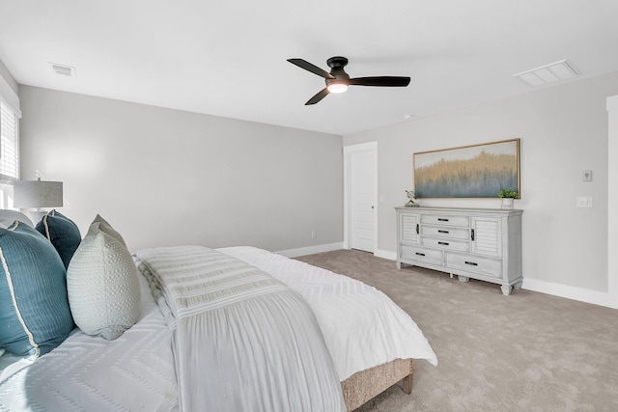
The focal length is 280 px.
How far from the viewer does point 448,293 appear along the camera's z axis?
339 cm

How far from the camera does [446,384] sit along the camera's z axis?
1813mm

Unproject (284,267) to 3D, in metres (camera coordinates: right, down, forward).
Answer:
(-0.18, 0.45, 2.07)

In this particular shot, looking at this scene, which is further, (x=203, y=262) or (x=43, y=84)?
(x=43, y=84)

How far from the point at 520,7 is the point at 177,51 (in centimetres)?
267

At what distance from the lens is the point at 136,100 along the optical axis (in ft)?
12.3

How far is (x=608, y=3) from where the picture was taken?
6.19 feet

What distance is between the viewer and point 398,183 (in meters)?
5.06

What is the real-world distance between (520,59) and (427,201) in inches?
93.5

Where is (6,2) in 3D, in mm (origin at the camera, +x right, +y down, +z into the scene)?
(-1972, -1327, 1839)

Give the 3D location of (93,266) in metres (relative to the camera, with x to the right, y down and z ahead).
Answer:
(-0.85, 0.24, 1.11)

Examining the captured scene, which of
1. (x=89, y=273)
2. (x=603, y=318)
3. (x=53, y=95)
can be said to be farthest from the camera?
(x=53, y=95)

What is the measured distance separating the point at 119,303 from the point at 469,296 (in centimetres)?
349

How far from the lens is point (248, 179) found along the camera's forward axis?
15.7ft

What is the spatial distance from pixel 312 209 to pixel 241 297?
14.0 ft

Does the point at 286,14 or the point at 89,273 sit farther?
the point at 286,14

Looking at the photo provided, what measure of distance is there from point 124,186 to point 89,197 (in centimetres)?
39

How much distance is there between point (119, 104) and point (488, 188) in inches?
200

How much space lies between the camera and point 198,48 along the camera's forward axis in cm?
245

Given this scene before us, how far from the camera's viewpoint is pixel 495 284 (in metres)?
3.75

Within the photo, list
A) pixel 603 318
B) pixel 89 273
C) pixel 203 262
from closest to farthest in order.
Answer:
pixel 89 273, pixel 203 262, pixel 603 318

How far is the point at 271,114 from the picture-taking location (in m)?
4.41

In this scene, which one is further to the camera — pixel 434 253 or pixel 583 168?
pixel 434 253
